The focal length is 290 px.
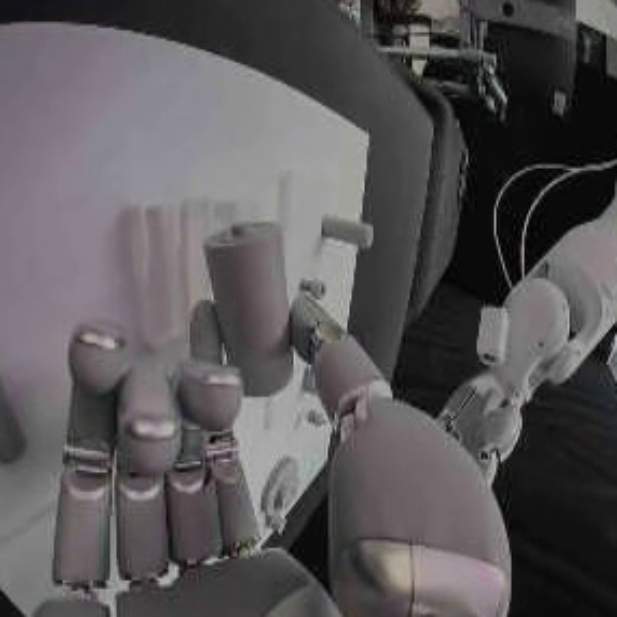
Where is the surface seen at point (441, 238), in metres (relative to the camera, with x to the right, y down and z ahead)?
(0.536, -0.240, 1.128)

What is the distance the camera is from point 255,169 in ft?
0.581

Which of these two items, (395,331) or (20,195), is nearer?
(20,195)

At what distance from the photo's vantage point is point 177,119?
125 mm

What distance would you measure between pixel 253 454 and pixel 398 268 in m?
0.427

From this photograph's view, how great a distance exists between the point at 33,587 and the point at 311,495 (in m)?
0.438

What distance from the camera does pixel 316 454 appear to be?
1.304 feet

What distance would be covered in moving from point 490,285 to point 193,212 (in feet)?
9.268

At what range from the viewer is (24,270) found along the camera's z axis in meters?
0.077

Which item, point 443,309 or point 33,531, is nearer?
point 33,531

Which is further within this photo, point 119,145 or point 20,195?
point 119,145

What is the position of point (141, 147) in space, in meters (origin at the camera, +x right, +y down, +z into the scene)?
(-0.072, -0.062, 0.112)

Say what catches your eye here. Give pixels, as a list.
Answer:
- short grey cylinder (251,300)

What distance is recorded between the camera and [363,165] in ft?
1.042

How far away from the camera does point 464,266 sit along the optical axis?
2.440m

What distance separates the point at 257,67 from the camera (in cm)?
16.4

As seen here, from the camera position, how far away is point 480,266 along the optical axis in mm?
2412

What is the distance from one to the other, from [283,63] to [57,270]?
17.6cm
